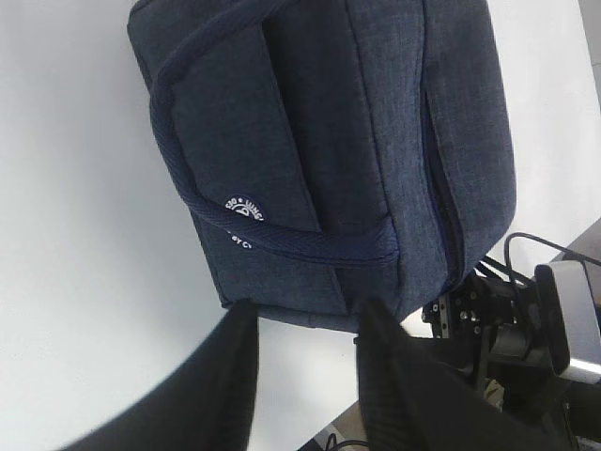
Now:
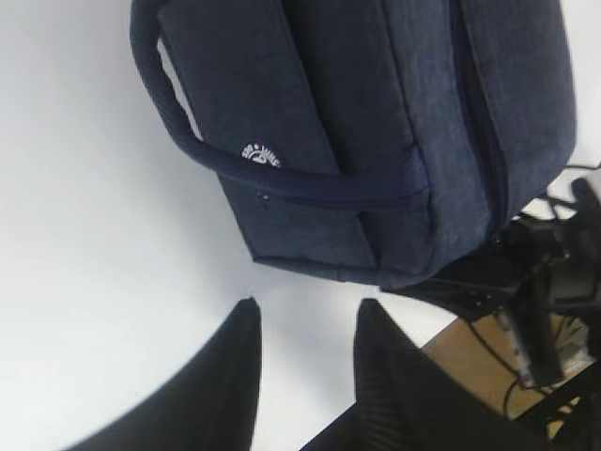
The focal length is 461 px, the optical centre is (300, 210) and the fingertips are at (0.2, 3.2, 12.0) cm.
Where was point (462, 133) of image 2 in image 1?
[427, 203]
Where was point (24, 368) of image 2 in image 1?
out of view
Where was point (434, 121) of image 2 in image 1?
[404, 193]
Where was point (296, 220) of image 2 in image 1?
[274, 269]
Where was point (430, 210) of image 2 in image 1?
[399, 270]
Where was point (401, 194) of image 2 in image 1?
[375, 255]
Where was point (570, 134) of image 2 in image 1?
[512, 206]
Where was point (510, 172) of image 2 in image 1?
[466, 238]
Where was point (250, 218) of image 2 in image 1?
[225, 264]
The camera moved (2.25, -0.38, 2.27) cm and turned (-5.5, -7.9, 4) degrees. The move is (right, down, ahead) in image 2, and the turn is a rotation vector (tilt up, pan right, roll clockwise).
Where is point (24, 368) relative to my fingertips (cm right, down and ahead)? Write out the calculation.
Match in image 1: out of view, so can't triangulate
Depth ≈ 26.9 cm
Right of the camera ≈ -15.9 cm
Down from the camera ≈ 9.1 cm
From the fingertips = (right, down, depth) - fingertips = (-15.9, 9.1, 26.9) - (0.2, 3.2, 12.0) = (-16.1, 5.9, 14.9) cm
Between the fingers? no
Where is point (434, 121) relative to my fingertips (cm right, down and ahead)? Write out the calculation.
Match in image 1: (404, 193)
Lens distortion: small
Without the rotation = (404, 193) rotated by (5.5, 7.9, -4) degrees = (472, 137)
Parallax in x = 472 - 434 = 38 px
Pixels from centre = 472 - 300 = 172 px
Depth = (focal length * move right - pixels from centre * move ahead) / parallax = (461 * 2.25 - 172 * 2.27) / 38 = (1037.25 - 390.44) / 38 = 646.81 / 38 = 17.0 cm
Right of the camera = (x - centre x) * depth / focal length = (434 - 300) * 17.0 / 461 = 4.9 cm
Down from the camera = (y - centre y) * depth / focal length = (121 - 210) * 17.0 / 461 = -3.3 cm
From the fingertips = (right, down, depth) - fingertips = (4.9, -3.3, 17.0) - (0.2, 3.2, 12.0) = (4.7, -6.5, 5.0) cm
Between the fingers? no
